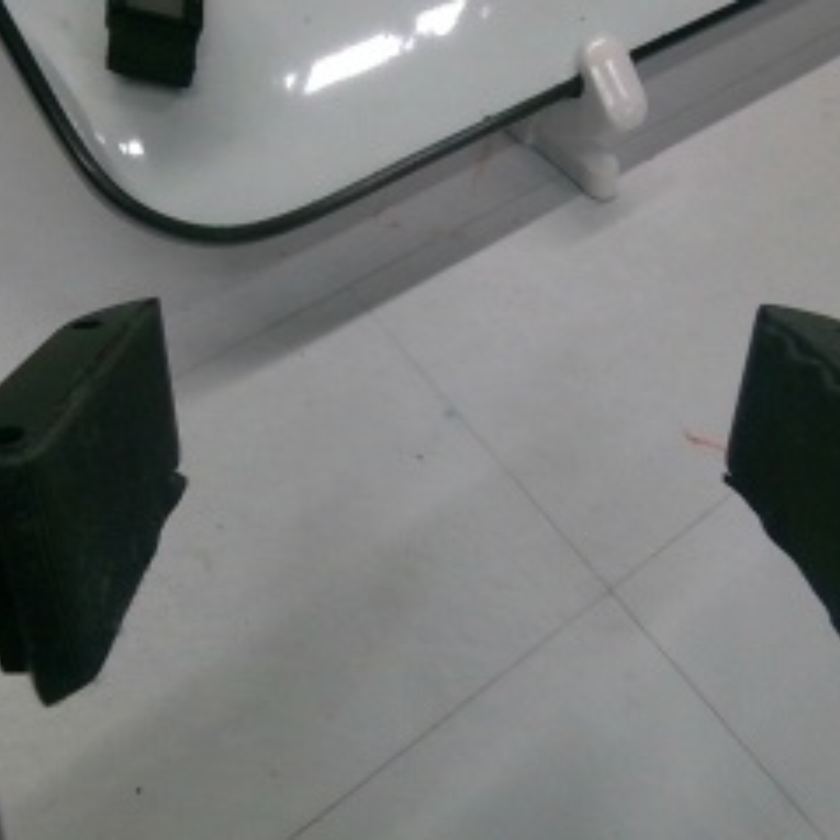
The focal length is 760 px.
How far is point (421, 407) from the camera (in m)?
0.168
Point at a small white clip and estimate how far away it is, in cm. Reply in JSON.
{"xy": [572, 131], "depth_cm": 19.1}
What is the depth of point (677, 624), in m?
0.145
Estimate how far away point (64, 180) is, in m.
0.200
